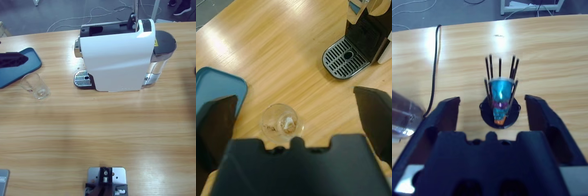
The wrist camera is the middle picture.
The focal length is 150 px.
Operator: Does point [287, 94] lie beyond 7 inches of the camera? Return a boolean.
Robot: True
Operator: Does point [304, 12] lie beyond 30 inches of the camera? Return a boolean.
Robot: False
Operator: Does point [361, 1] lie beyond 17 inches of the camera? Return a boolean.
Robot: False
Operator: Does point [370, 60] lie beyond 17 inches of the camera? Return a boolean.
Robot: False
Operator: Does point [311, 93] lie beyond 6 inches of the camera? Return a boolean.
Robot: True
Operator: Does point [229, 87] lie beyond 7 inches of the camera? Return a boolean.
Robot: True
